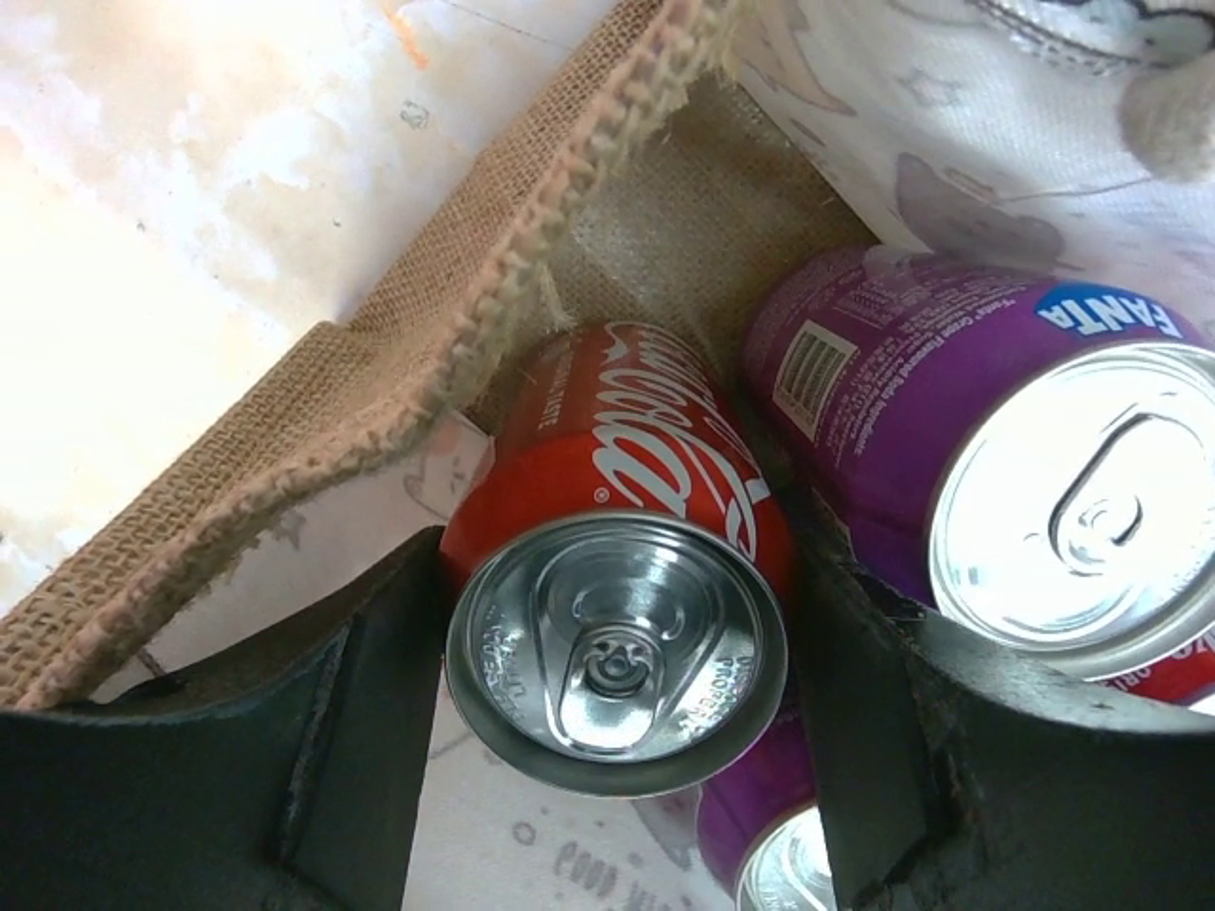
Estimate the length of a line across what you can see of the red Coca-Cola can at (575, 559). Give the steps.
Actual span ≈ 5.7 cm
Edge pixels: (443, 559), (792, 559)
Span in pixels = 792 - 443 = 349 px
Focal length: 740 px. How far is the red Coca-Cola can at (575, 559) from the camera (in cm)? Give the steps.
Depth = focal length × actual span / span in pixels = 740 × 5.7 / 349 = 12.1 cm
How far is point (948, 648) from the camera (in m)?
0.09
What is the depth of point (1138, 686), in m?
0.12
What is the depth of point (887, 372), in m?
0.12
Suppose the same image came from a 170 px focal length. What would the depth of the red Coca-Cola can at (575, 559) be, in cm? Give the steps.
Depth = focal length × actual span / span in pixels = 170 × 5.7 / 349 = 2.8 cm
